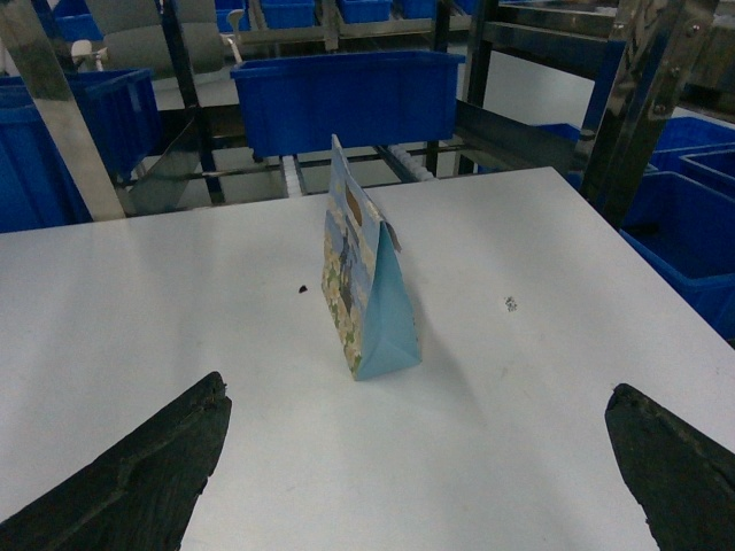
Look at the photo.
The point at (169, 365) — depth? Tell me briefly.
The distance from the camera to the point at (169, 365) is 38.5 cm.
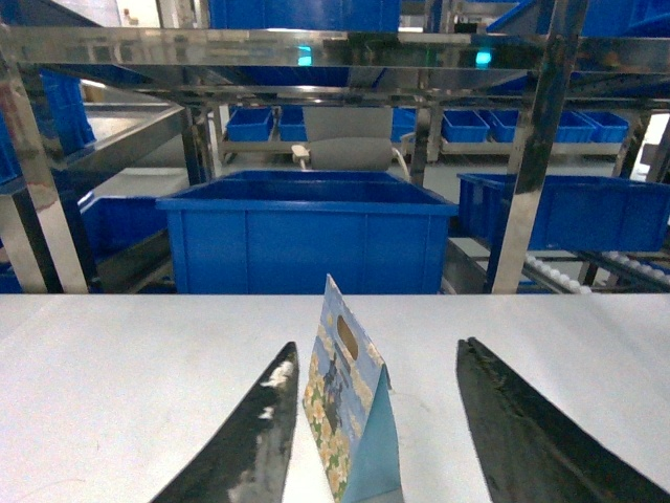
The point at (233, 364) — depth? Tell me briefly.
The distance from the camera to the point at (233, 364) is 50.0 cm.
